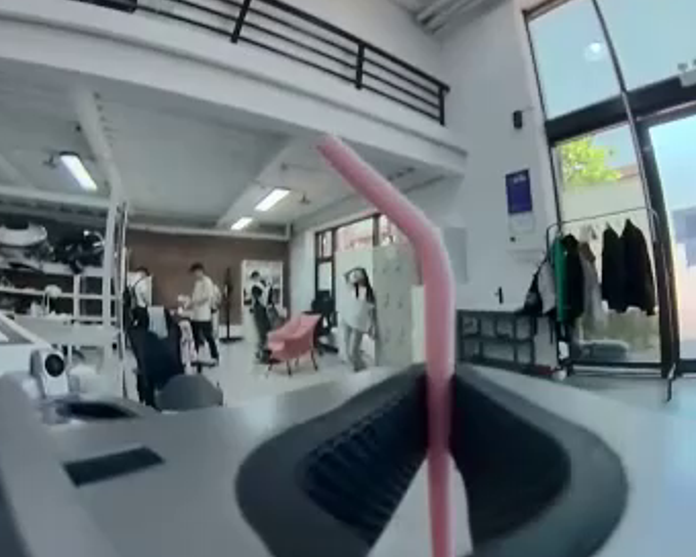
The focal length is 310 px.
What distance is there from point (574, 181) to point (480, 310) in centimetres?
167.0

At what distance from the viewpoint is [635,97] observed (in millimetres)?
1668

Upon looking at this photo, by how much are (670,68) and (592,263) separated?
208.1cm

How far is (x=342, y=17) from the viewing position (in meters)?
2.76

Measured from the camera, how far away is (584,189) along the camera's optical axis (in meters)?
2.31

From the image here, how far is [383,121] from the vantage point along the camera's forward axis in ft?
9.00

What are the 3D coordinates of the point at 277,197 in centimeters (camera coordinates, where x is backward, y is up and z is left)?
(-418.0, 105.5, 98.0)

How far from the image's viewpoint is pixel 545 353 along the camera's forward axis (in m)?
2.53

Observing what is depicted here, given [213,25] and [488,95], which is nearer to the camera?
[213,25]

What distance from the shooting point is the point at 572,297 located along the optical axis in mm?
2101

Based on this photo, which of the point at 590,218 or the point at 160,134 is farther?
the point at 160,134

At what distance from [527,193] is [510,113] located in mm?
957

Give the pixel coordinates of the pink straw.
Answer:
(437, 365)

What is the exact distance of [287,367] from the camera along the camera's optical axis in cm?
507.5

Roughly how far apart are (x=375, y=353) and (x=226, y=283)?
3996 millimetres

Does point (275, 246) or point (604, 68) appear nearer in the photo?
point (604, 68)

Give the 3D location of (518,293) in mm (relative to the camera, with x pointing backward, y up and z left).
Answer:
(-2757, -209, -1658)

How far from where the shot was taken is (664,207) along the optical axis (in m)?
1.67
